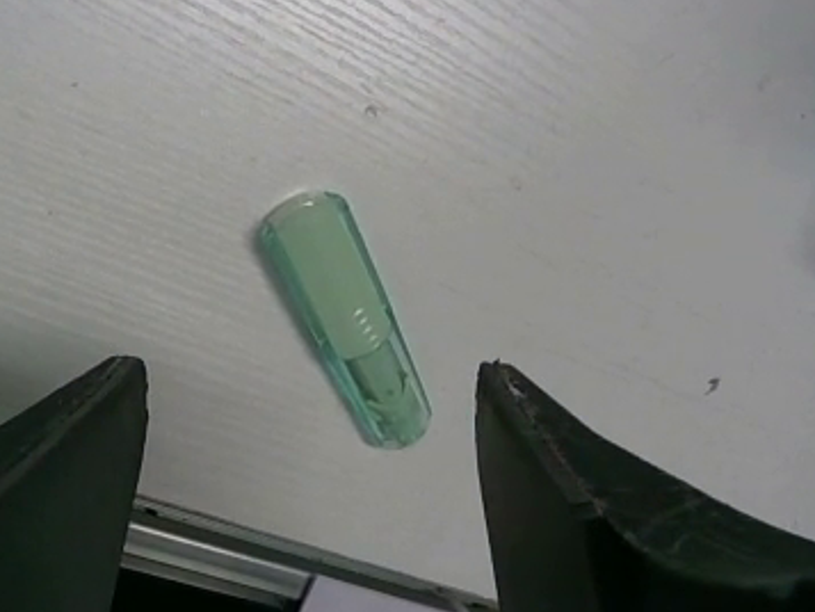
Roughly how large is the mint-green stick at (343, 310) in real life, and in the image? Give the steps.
Physical span ≈ 8.7 cm
Endpoints: (287, 197), (411, 445)
Span in the image = √((411 − 287)² + (445 − 197)²) = 277 px
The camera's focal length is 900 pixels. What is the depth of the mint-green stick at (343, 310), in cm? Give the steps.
Distance = focal length × physical span ÷ span in the image = 900 × 8.7 ÷ 277 = 28.3 cm
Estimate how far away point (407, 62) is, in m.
0.269
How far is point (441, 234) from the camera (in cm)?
28.2
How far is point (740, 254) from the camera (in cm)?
31.8
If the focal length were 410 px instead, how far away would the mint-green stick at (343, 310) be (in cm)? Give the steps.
Distance = focal length × physical span ÷ span in the image = 410 × 8.7 ÷ 277 = 12.9 cm
